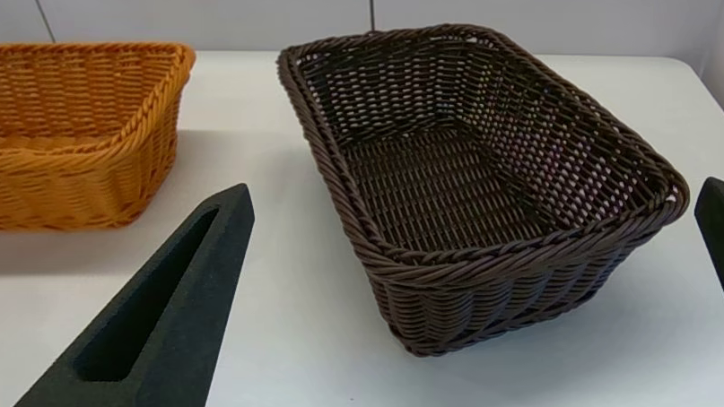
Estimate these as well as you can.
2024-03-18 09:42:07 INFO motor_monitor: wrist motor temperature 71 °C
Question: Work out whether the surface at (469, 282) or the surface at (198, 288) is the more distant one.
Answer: the surface at (469, 282)

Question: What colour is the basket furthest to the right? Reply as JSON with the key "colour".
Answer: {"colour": "dark brown"}

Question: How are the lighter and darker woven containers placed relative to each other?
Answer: The lighter basket is next to the darker one, on its left.

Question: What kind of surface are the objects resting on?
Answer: A smooth white surface

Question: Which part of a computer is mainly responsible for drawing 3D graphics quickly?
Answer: The graphics card (GPU)

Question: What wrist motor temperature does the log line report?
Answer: 71 °C

